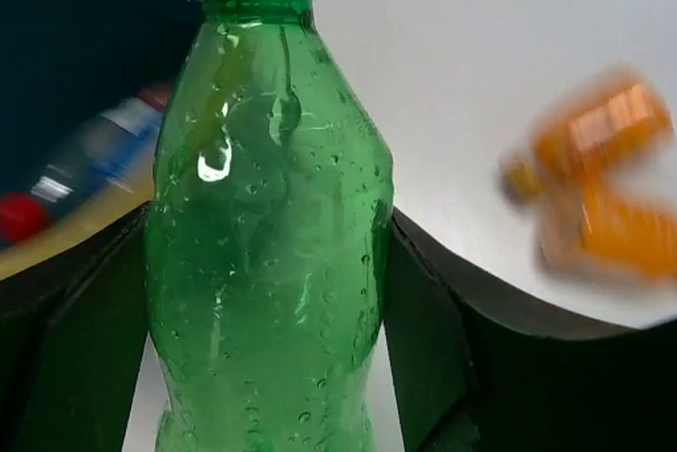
Check whether the orange bottle near (617, 121) measures more than 100 mm from side to side. (Y/N)

N

distance from the green bottle near (272, 209) to the orange bottle near (617, 121) in mm? Use a full sentence.

The actual distance between the green bottle near (272, 209) and the orange bottle near (617, 121) is close to 372 mm.

